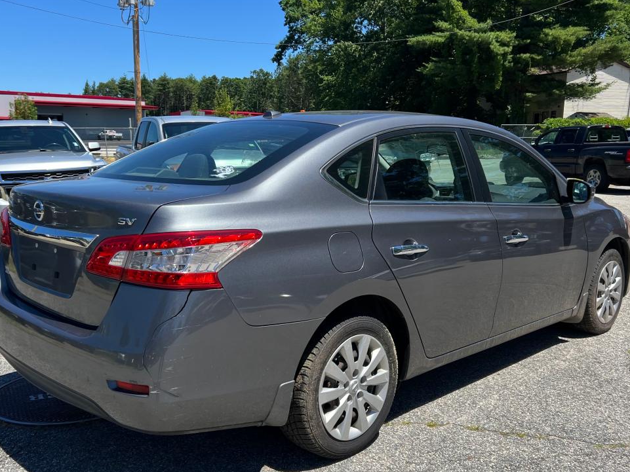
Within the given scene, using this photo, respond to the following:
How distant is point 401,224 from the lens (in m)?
3.36

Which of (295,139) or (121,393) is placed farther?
(295,139)

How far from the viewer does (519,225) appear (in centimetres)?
415

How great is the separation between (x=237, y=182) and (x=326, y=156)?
19.4 inches

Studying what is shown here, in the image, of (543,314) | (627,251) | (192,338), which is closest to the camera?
(192,338)

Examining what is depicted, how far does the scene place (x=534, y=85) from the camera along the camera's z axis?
3799 cm

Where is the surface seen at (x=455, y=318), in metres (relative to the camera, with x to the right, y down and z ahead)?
(0.79, 0.46, 3.71)

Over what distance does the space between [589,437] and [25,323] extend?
2964mm

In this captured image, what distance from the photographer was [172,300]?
2.56m

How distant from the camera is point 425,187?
3683 millimetres

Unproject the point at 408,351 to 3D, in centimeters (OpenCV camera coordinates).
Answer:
(49, 61, 348)

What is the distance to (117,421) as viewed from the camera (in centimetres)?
269

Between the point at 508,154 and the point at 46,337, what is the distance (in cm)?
306

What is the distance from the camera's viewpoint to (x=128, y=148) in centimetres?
1313

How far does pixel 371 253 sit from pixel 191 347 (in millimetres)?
1031

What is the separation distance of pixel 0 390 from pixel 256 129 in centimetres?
225

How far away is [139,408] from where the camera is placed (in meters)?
2.60

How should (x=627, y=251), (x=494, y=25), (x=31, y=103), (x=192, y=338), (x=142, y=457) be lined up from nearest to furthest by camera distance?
(x=192, y=338)
(x=142, y=457)
(x=627, y=251)
(x=494, y=25)
(x=31, y=103)

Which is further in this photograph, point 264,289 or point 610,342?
point 610,342

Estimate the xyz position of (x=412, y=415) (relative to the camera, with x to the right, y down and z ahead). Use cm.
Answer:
(57, 104, 380)

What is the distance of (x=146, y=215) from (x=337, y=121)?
1.37 meters

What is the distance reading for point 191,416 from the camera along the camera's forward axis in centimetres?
266

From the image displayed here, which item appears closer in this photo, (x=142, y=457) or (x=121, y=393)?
(x=121, y=393)
